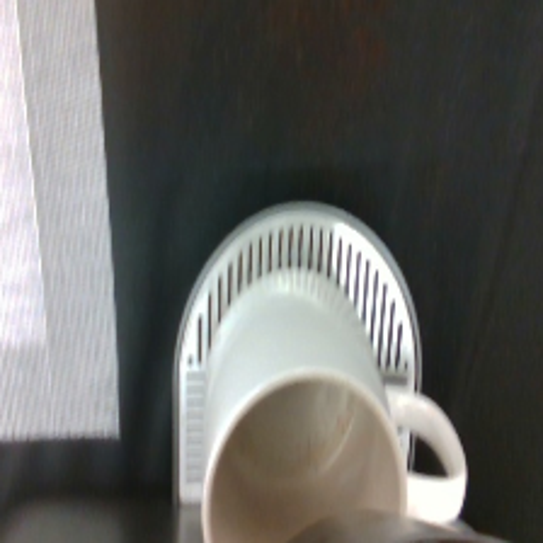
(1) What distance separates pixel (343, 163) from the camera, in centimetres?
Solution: 35.7 centimetres
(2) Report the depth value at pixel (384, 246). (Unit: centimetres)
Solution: 36.9 centimetres
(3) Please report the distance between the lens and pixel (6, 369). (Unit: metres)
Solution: 0.371 metres
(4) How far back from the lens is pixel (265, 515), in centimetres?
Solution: 34.1 centimetres
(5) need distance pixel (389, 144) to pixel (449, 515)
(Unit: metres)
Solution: 0.146 metres
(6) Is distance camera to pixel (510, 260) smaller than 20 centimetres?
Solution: No
